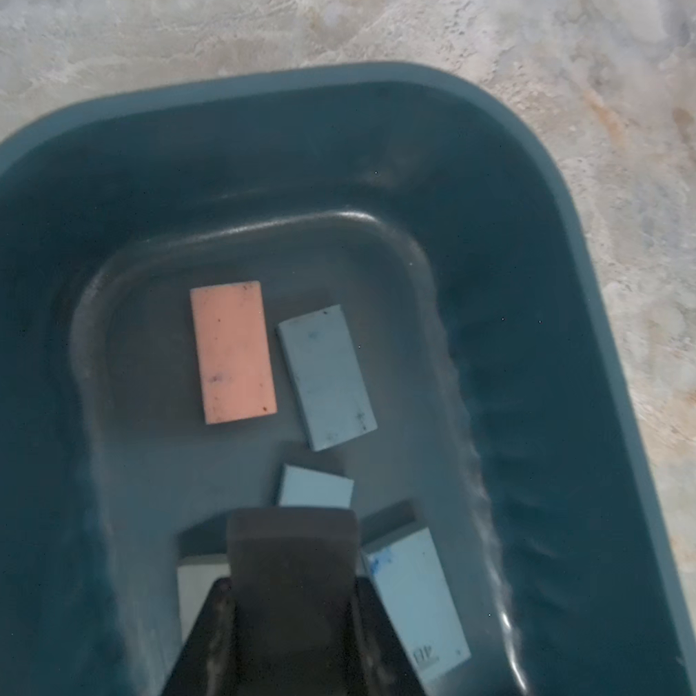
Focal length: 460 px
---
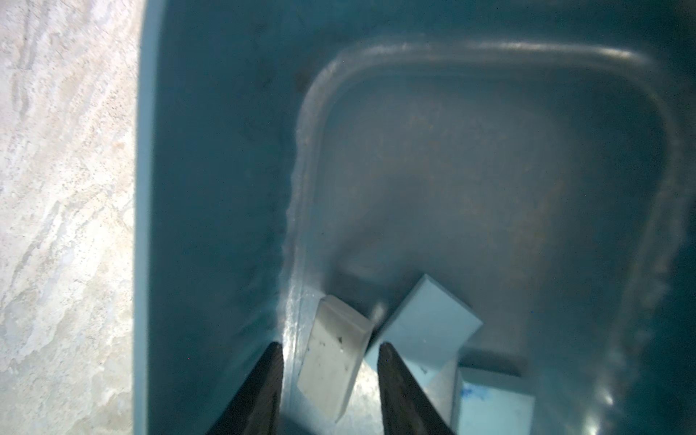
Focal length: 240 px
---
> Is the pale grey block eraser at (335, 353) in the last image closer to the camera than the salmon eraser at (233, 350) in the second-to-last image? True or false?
True
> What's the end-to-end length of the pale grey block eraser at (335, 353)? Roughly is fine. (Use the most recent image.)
5 centimetres
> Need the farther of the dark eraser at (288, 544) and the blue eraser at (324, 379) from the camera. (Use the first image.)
The blue eraser
